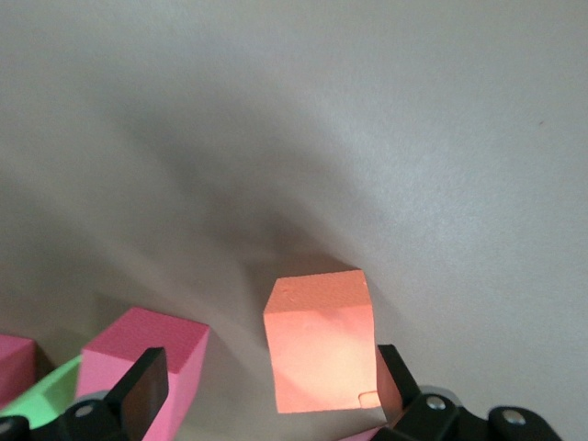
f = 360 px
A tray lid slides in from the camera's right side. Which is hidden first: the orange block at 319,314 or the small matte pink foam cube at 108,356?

the orange block

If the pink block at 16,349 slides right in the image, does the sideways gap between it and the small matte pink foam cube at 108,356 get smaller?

yes

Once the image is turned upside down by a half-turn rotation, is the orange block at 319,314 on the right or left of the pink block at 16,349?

left

